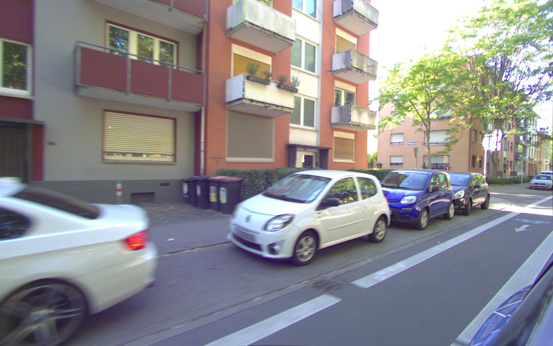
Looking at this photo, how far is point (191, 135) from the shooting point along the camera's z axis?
10779 millimetres

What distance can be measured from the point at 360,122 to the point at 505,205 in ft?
23.7

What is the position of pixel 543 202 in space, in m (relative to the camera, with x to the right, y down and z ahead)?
(13.08, 1.50, 13.79)

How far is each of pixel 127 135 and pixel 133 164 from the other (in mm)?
925

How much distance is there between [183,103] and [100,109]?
248 cm

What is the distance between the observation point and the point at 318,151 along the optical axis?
15.0 meters

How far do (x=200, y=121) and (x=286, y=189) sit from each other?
20.3 feet

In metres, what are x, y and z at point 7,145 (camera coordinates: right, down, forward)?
(-7.14, -0.64, 7.70)

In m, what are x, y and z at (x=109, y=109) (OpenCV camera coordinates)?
(-5.20, -1.82, 9.11)

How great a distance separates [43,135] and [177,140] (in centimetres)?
382

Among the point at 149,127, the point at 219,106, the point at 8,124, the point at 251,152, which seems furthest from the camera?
the point at 251,152

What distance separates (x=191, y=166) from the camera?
10821 mm

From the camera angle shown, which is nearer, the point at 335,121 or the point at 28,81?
the point at 28,81

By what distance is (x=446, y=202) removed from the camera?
8.62 metres

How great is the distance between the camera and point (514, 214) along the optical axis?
9915 millimetres

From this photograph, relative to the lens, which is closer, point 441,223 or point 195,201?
point 441,223

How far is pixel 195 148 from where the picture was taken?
35.2 feet

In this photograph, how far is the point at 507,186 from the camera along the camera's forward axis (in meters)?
25.4

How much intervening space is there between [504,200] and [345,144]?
8.16 metres

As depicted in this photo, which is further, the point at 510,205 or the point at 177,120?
the point at 510,205

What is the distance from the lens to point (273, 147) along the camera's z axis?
12.8m

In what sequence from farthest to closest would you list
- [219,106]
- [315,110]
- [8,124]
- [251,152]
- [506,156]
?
[506,156] > [315,110] > [251,152] > [219,106] > [8,124]

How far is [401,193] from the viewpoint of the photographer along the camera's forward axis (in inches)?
298
